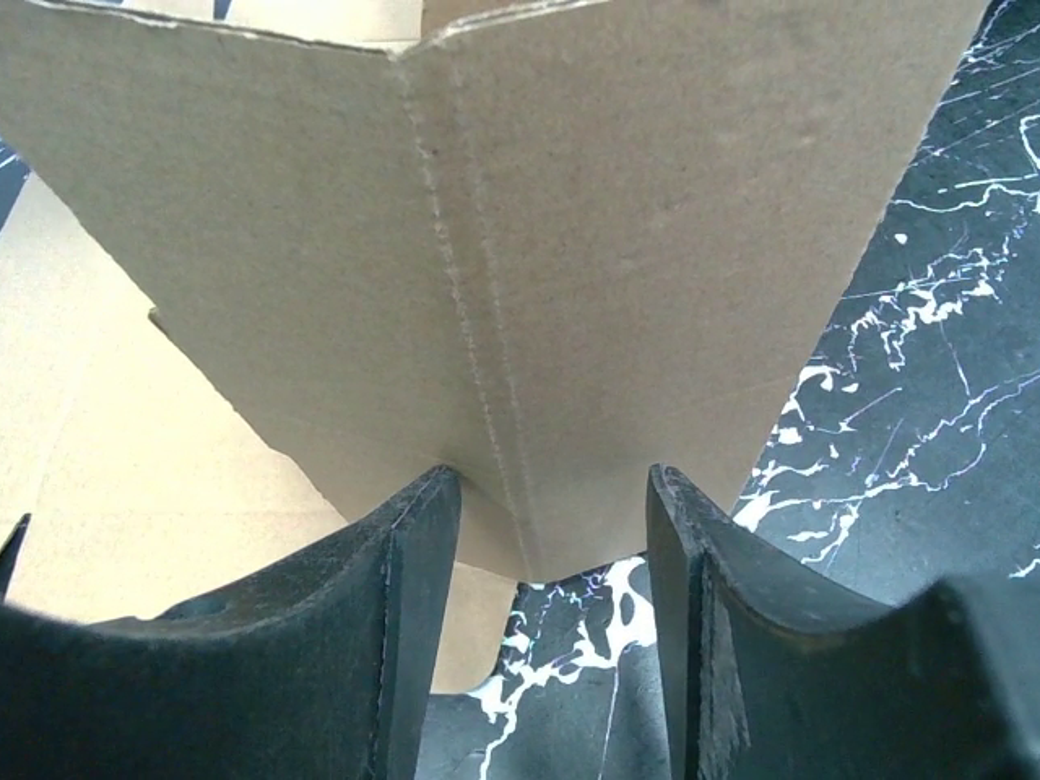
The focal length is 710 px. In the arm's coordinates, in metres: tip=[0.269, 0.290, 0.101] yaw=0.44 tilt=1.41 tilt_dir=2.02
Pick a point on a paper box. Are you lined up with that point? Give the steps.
Paper box: at (485, 244)
Where the gripper would land if lowered straight down: (547, 480)
Error right in the picture ≈ -0.001 m
Error up in the picture ≈ 0.002 m
Picture right, in the arm's axes = (cos(yaw), sin(yaw)) = (cos(0.44), sin(0.44)) = (0.905, 0.426)
Picture up, in the arm's axes = (-sin(yaw), cos(yaw)) = (-0.426, 0.905)
Move = error right · picture right + error up · picture up = -0.001 · (0.905, 0.426) + 0.002 · (-0.426, 0.905) = (-0.002, 0.001) m
New position = tip + move = (0.269, 0.290) + (-0.002, 0.001) = (0.267, 0.291) m
Length of the move = √((-0.002)² + 0.001²) = 0.002 m
Lined up (within 0.02 m)? 0.002 < 0.02, so yes
